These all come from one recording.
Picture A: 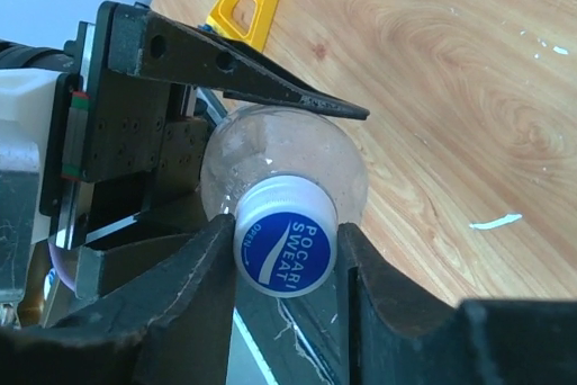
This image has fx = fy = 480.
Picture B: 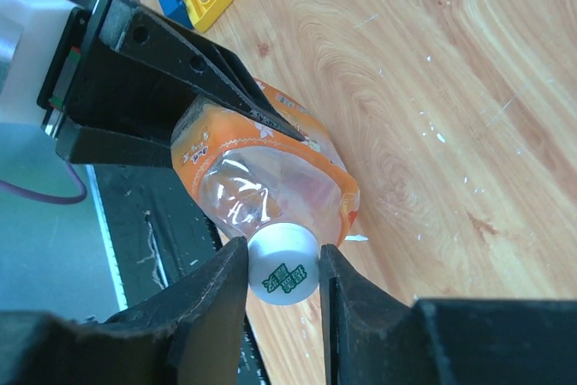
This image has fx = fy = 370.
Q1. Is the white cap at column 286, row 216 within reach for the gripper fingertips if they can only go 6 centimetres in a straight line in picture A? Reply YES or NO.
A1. YES.

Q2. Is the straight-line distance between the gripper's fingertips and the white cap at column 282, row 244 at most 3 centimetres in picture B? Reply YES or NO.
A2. YES.

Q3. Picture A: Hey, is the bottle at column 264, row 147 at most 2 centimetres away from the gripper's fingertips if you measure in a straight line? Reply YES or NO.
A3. NO.

